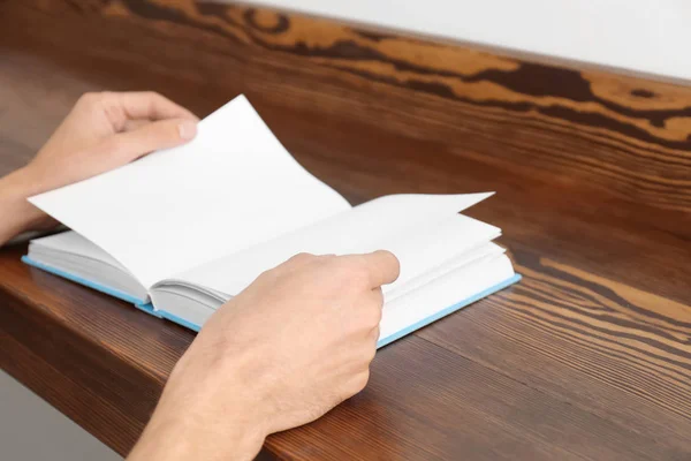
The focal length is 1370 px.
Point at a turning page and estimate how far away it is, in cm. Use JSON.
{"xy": [196, 197], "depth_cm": 78.1}
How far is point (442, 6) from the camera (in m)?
0.941
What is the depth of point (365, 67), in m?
0.975
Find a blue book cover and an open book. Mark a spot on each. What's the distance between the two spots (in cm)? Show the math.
Blue book cover: at (188, 325), depth ≈ 69.8 cm
Open book: at (256, 227), depth ≈ 76.4 cm
Offset in the image plane ≈ 5.8 cm
Depth offset = 76.4 - 69.8 = 6.6 cm
Total distance = √(offset in the image plane² + depth offset²) = √(5.8² + 6.6²) = 8.8 cm
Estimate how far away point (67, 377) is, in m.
0.738
